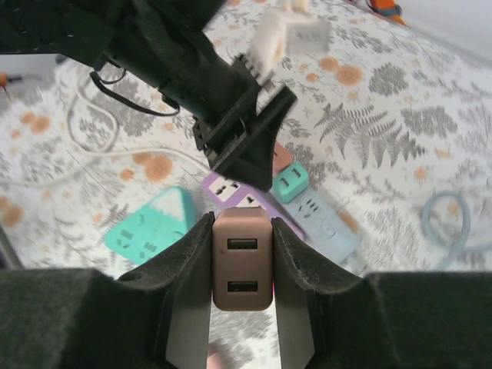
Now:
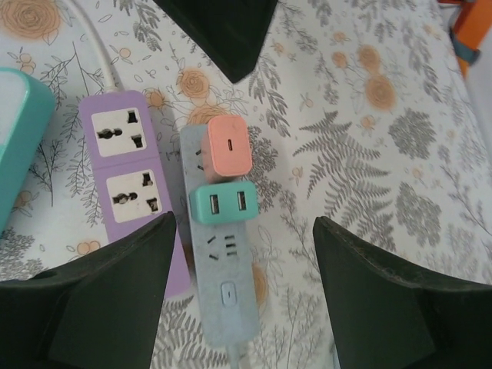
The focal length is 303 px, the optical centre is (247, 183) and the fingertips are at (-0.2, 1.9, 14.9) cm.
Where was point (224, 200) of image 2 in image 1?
[287, 177]
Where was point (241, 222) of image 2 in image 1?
[308, 188]
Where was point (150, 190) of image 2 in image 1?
[254, 203]
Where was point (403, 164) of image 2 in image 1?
[394, 100]
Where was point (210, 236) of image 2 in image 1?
[298, 207]
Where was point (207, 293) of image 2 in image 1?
[315, 235]
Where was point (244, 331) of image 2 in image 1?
[351, 245]
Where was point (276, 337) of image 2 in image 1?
[380, 244]
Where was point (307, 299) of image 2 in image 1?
[385, 213]
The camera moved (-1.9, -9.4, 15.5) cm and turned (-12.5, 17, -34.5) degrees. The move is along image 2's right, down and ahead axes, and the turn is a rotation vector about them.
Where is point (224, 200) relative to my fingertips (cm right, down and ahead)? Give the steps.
Same point in image 1: (287, 177)
Lens distortion: small
With the camera's turn undone = (287, 177) rotated by (12.5, -17, 34.5) degrees = (218, 111)
Shift in y = 111 - 200 = -89 px
Pixels from centre = 111 - 183 = -72 px
Depth = (focal length × move down - pixels from centre × move ahead) / shift = (303 × (-9.4) - (-72) × 15.5) / (-89) = (-2848.2 - (-1116)) / (-89) = -1732.2 / (-89) = 19.5 cm
Right of the camera = (x - centre x) × depth / focal length = (224 - 247) × 19.5 / 303 = -1.5 cm
Down from the camera = (y - centre y) × depth / focal length = (200 - 183) × 19.5 / 303 = 1.1 cm
From the fingertips = (right, down, depth) - fingertips = (-1.5, 1.1, 19.5) - (-0.2, 1.9, 14.9) = (-1.3, -0.8, 4.6) cm
Is that point where the fingertips would close? no
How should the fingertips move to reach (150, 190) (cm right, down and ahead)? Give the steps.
Same point in image 1: (254, 203)
Lens distortion: small
With the camera's turn undone = (254, 203) rotated by (12.5, -17, 34.5) degrees = (174, 113)
Shift in y = 113 - 190 = -77 px
Pixels from centre = 113 - 183 = -70 px
Depth = (focal length × move down - pixels from centre × move ahead) / shift = (303 × (-9.4) - (-70) × 15.5) / (-77) = (-2848.2 - (-1085)) / (-77) = -1763.2 / (-77) = 22.9 cm
Right of the camera = (x - centre x) × depth / focal length = (150 - 247) × 22.9 / 303 = -7.3 cm
Down from the camera = (y - centre y) × depth / focal length = (190 - 183) × 22.9 / 303 = 0.5 cm
From the fingertips = (right, down, depth) - fingertips = (-7.3, 0.5, 22.9) - (-0.2, 1.9, 14.9) = (-7.1, -1.4, 8.0) cm
Is that point where the fingertips would close? no
